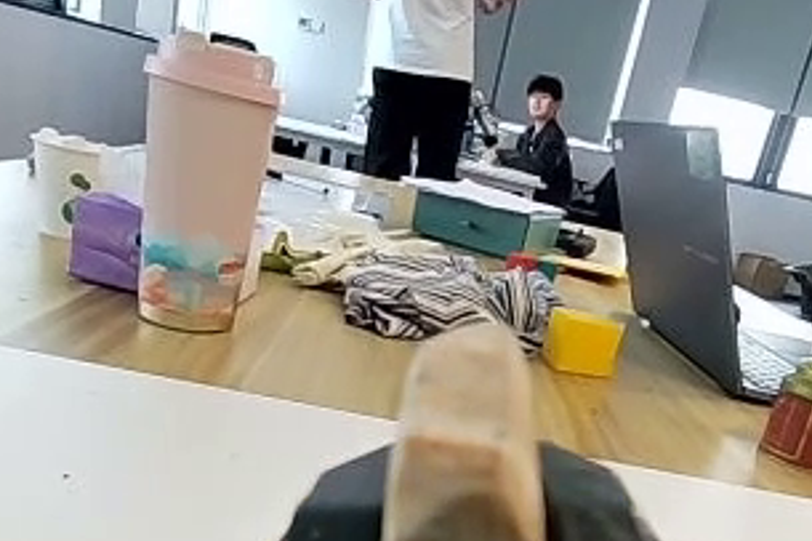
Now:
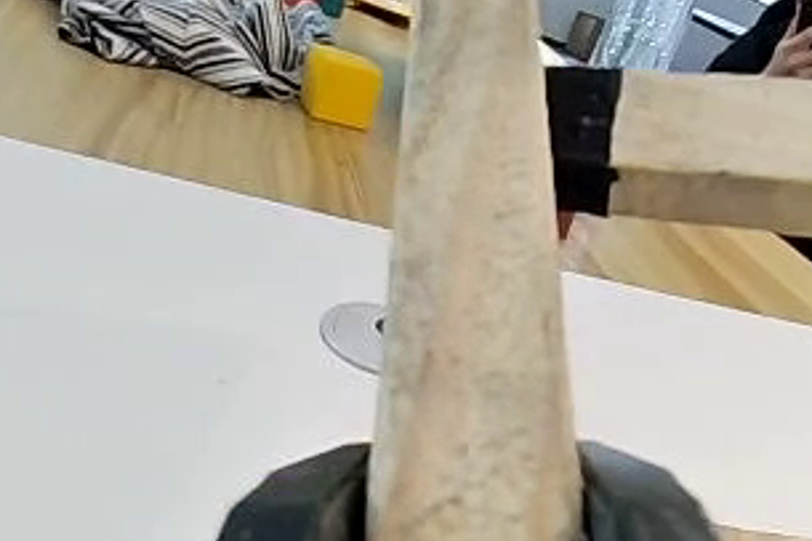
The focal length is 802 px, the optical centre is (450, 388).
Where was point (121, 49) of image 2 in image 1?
[396, 327]
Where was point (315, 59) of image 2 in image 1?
[557, 320]
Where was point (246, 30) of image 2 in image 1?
[495, 302]
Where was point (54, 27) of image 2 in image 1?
[341, 314]
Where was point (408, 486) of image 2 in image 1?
moved
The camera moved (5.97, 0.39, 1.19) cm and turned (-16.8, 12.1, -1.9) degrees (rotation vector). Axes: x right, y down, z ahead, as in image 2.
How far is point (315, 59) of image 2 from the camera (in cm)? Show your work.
In image 1: (557, 320)
Lens distortion: small
With the camera's turn undone = (557, 320) rotated by (16.8, -12.1, 1.9) degrees = (394, 71)
Shift in x = 394 − 315 = 79 px
Pixels from centre = 394 − 450 = -56 px
Depth = (focal length × move right − pixels from centre × move ahead) ÷ shift = (802 × 5.97 − (-56) × 1.19) ÷ 79 = (4787.94 − (-66.64)) ÷ 79 = 4854.58 ÷ 79 = 61.5 cm
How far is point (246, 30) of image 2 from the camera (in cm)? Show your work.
In image 1: (495, 302)
Lens distortion: small
With the camera's turn undone = (495, 302) rotated by (16.8, -12.1, 1.9) degrees = (327, 44)
Shift in x = 327 − 246 = 81 px
Pixels from centre = 327 − 450 = -123 px
Depth = (focal length × move right − pixels from centre × move ahead) ÷ shift = (802 × 5.97 − (-123) × 1.19) ÷ 81 = (4787.94 − (-146.37)) ÷ 81 = 4934.31 ÷ 81 = 60.9 cm
